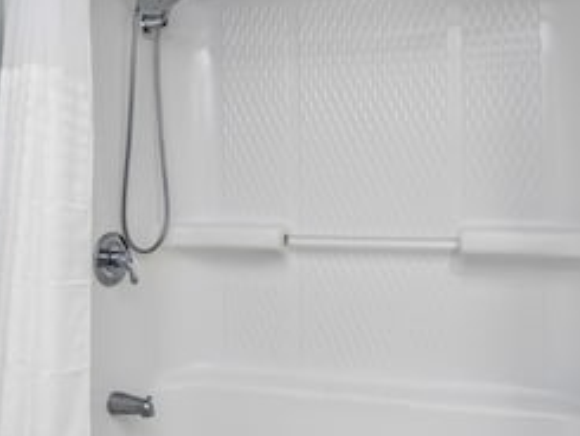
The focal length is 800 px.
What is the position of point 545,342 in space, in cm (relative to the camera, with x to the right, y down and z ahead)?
(71, 36, 241)

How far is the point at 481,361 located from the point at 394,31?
101 centimetres

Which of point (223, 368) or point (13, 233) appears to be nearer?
point (13, 233)

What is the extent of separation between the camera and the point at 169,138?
8.78 feet

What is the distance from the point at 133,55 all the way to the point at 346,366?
3.82ft

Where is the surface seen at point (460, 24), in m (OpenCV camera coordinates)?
(0.48, -0.56, 2.48)

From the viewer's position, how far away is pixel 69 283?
5.71 ft

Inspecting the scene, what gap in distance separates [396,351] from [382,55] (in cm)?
90

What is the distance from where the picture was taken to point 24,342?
1674 mm

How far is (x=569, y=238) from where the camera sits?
2368 millimetres

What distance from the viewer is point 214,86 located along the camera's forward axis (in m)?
2.69

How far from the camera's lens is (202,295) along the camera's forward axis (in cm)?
266

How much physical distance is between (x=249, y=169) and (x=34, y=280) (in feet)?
3.61

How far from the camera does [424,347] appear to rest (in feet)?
8.13

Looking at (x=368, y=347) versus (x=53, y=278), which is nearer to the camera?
(x=53, y=278)

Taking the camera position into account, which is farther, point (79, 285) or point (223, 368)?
point (223, 368)

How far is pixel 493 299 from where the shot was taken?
2.46m

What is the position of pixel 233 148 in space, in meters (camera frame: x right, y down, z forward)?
(-0.20, -0.23, 2.68)

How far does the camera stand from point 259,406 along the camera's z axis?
2521 mm

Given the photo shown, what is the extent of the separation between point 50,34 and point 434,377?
1.49m

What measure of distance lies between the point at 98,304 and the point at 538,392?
50.1 inches
